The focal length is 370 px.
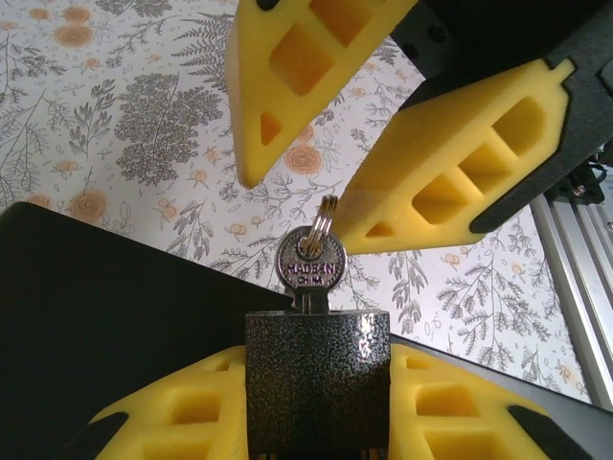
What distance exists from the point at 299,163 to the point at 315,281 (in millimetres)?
309

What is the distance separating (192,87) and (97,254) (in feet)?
1.119

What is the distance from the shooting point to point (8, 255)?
11.6 cm

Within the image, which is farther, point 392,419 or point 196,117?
point 196,117

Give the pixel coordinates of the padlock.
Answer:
(318, 370)

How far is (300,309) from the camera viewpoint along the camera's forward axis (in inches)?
3.31

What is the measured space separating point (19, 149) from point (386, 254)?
13.69 inches

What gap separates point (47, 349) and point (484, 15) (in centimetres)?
15.2

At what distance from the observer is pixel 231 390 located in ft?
0.232

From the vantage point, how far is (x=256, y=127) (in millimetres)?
78

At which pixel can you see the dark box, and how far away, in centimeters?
[115,316], 11.1 centimeters

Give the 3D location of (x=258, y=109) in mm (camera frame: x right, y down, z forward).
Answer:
(-10, -25, 76)

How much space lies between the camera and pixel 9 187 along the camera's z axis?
0.315 metres

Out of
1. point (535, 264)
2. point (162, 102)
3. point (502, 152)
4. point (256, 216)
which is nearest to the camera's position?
point (502, 152)

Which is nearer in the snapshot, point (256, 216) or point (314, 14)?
point (314, 14)

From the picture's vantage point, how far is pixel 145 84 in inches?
15.89

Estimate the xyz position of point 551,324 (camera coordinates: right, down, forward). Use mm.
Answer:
(219, 85, 336)

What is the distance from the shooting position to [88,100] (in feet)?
1.243

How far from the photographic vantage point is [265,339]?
7.6 centimetres
